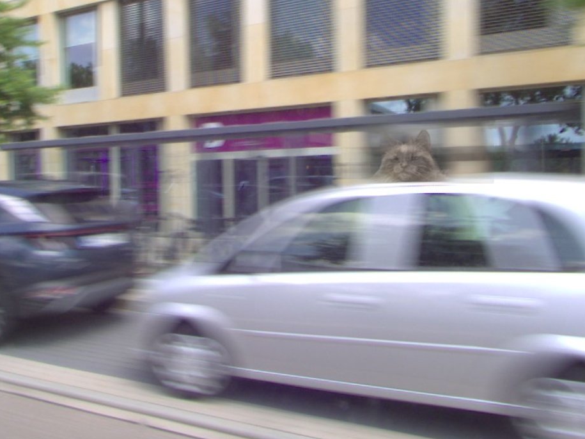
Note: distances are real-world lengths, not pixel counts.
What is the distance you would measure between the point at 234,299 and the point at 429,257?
4.59 ft

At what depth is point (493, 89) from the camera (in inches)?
570

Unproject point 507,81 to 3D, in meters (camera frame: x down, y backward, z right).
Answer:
(-2.93, -14.24, 4.69)

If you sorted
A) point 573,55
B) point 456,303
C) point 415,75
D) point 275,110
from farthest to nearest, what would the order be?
point 275,110
point 415,75
point 573,55
point 456,303

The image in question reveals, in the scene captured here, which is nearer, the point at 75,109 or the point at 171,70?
the point at 171,70

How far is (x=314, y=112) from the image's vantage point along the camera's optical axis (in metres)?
16.7

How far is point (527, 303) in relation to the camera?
3694 mm

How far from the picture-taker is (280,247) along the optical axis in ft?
15.0

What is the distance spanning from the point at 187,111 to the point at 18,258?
1262cm

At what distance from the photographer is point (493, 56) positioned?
14375 millimetres

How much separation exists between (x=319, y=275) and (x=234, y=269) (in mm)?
703

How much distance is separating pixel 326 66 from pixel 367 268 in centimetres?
1310

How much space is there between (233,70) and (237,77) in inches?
8.5

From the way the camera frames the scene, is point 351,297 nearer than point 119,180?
Yes

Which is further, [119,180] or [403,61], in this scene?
[119,180]

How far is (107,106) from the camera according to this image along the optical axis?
63.9ft

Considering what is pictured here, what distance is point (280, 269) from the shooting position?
4685 mm

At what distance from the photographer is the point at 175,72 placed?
18327 mm

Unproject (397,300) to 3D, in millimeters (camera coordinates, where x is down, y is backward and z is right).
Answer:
(479, -3970, 636)

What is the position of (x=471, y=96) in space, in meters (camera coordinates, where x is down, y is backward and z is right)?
(-2.67, -14.59, 4.02)

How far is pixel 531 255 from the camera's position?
12.4 feet

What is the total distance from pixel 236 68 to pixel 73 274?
1238cm

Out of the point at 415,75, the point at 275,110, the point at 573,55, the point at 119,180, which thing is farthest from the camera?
the point at 119,180
